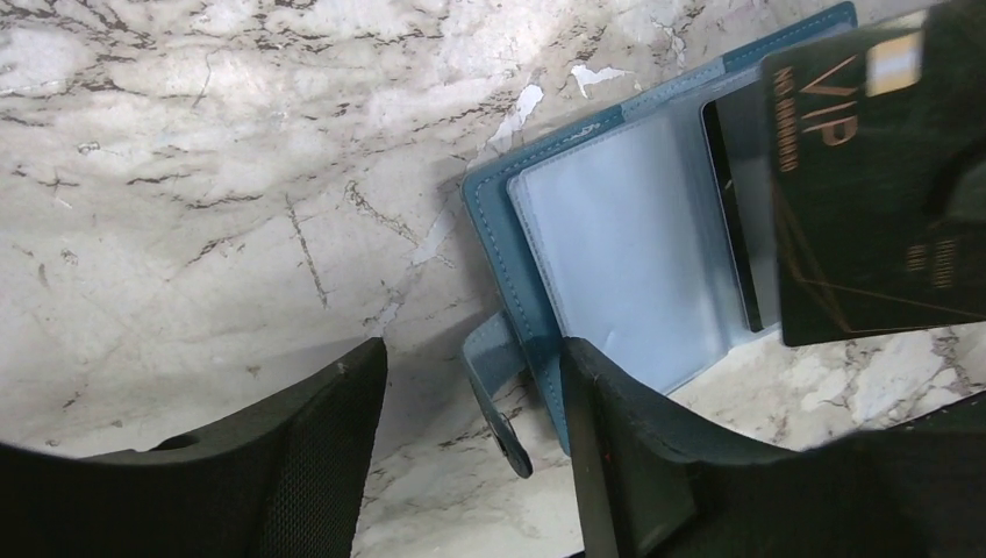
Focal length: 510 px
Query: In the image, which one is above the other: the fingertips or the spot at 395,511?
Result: the fingertips
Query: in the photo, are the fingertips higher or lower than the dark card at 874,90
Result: lower
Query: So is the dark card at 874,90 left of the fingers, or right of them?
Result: right
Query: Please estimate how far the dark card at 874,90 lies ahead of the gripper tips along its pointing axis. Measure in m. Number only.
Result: 0.025
